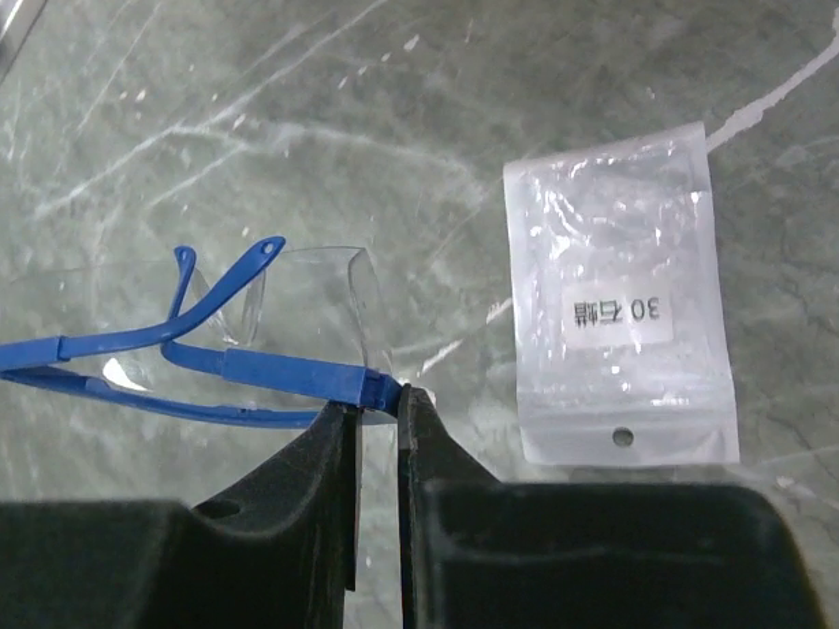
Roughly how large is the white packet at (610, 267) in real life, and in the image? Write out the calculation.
Physical size ≈ 9.6 cm
Edges: (597, 147), (633, 466)
Size in pixels = √((633 - 597)² + (466 - 147)²) = 321 px
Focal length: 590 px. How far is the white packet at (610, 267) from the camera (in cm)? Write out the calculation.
Depth = focal length × physical size / size in pixels = 590 × 9.6 / 321 = 17.6 cm
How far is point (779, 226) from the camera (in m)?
0.159
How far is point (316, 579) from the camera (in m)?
0.074
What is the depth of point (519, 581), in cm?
3.1
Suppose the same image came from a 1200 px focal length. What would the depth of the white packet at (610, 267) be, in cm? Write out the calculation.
Depth = focal length × physical size / size in pixels = 1200 × 9.6 / 321 = 35.9 cm
